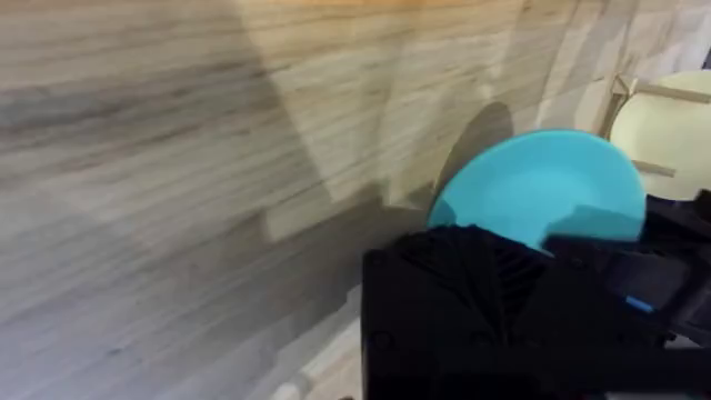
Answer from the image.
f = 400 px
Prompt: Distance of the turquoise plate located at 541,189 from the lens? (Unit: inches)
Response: 8.0 in

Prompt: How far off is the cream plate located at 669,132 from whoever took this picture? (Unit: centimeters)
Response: 36.6 cm

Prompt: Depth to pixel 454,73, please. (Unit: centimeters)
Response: 17.4 cm

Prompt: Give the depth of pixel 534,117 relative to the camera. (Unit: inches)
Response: 10.3 in

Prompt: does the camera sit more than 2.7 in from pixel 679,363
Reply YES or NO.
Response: YES

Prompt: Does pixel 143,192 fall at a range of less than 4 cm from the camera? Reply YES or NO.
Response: NO

